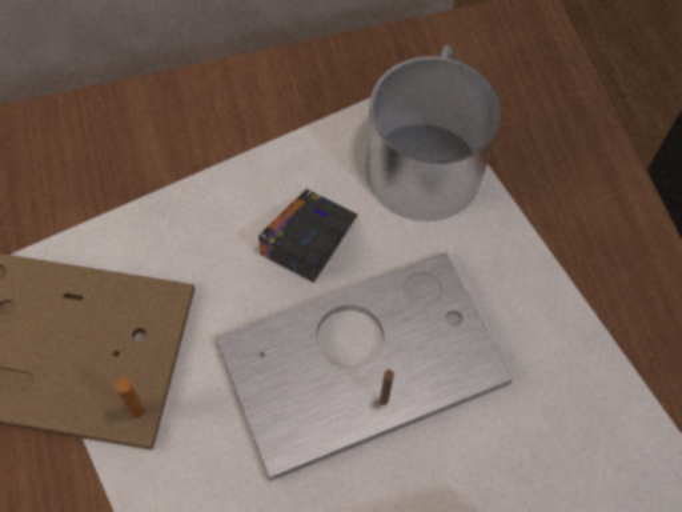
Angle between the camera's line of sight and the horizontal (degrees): 63
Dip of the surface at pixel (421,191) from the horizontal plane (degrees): 89
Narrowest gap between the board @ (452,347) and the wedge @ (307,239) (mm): 17
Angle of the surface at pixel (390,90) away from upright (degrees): 0
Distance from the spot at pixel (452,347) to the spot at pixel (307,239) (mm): 134
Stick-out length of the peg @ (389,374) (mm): 54
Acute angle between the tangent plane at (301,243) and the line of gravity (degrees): 65
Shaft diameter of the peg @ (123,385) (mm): 10
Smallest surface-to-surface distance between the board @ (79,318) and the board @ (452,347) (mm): 25
